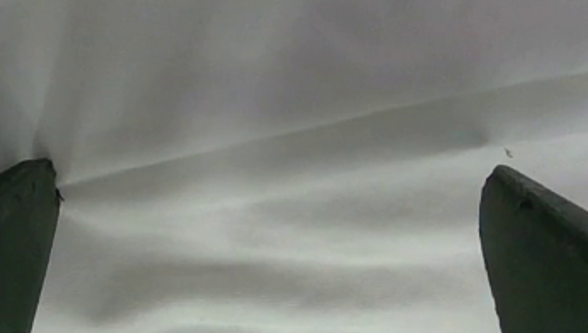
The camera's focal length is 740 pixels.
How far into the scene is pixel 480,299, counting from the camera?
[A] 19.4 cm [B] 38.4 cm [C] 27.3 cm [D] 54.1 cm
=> A
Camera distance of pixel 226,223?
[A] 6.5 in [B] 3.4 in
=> A
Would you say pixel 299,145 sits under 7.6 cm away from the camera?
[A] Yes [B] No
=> B
